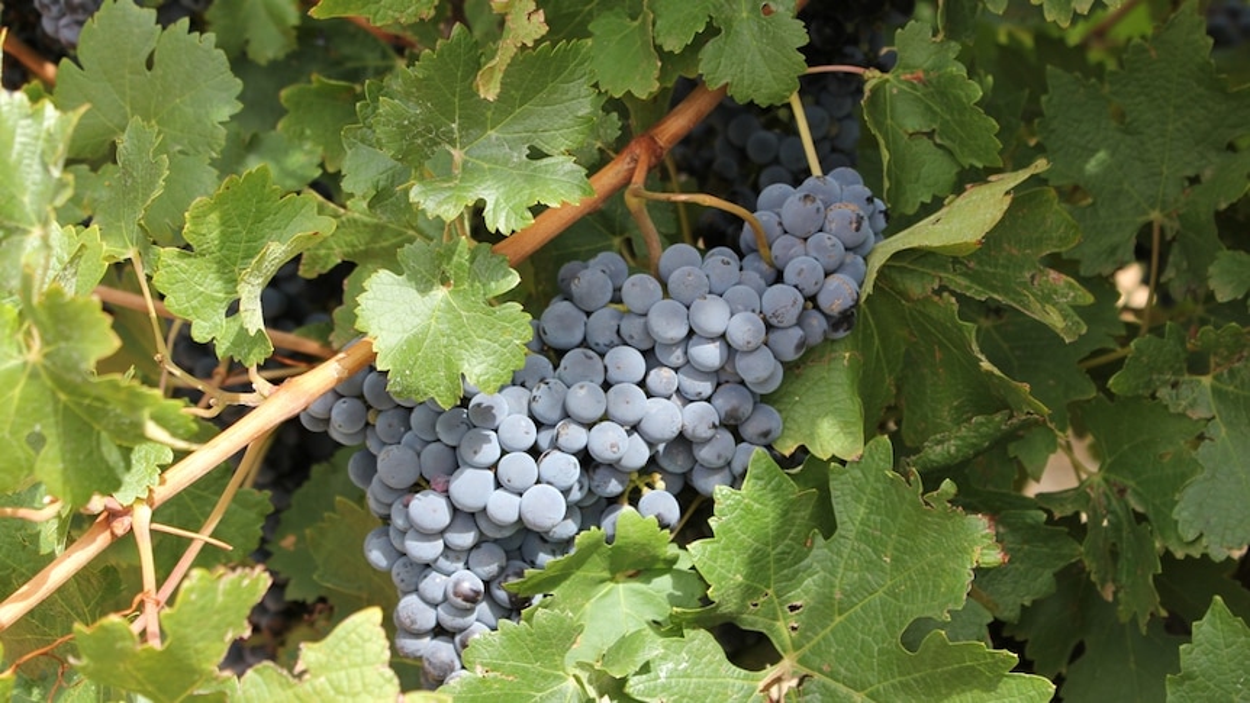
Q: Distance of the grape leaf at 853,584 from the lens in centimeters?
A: Roughly 55.2 cm from the viewpoint.
